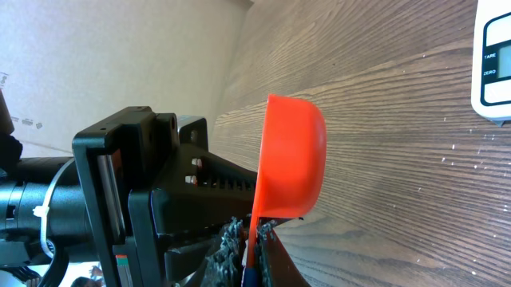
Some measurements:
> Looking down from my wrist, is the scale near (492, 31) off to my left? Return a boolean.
False
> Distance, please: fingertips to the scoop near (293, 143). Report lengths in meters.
0.043 meters.
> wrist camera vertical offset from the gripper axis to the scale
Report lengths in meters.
Up by 0.067 meters.
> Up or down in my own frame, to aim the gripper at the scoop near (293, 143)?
Up.
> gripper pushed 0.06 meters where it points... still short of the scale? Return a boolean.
True
